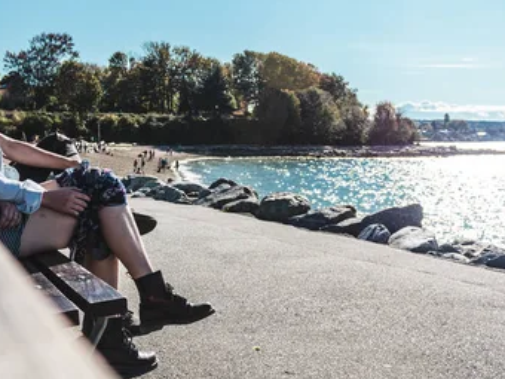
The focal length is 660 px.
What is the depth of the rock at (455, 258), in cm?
857.8
